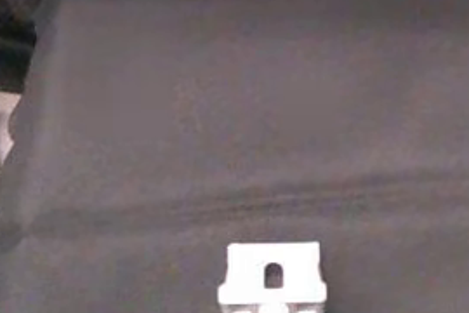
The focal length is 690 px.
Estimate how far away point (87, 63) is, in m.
0.343
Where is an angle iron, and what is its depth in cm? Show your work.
Position in the image: (275, 294)
Opposite edges: (217, 295), (325, 295)
Apparent size = 325 - 217 = 108 px
True size: about 3.5 cm
Depth = focal length * true size / apparent size = 690 * 3.5 / 108 = 22.4 cm
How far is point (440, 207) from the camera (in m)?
0.292
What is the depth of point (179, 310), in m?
0.265
